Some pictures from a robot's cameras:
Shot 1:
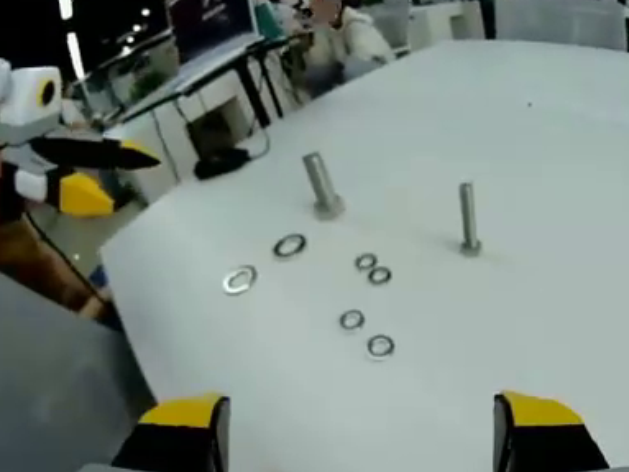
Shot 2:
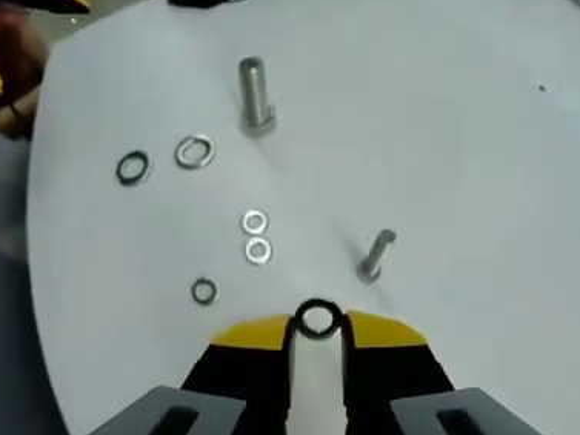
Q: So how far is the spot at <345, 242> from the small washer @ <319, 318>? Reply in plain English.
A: Approximately 2.3in.
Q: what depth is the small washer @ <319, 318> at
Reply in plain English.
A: The small washer @ <319, 318> sits about 7.9in away.
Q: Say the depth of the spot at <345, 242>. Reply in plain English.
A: About 8.9in from the camera.
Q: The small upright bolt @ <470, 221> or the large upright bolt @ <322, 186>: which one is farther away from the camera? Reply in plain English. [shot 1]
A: I think the large upright bolt.
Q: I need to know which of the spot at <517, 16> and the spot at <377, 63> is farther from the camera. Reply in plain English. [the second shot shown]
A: Looks like the spot at <517, 16>.
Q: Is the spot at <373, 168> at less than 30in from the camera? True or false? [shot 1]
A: true
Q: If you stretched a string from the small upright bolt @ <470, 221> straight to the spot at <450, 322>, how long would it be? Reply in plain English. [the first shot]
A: Just about 3.0in.
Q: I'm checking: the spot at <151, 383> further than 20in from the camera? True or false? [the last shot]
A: false
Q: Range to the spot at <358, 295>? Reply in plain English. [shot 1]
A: 10.4in.
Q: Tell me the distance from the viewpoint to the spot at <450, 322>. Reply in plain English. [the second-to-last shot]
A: The camera is 8.4in from the spot at <450, 322>.
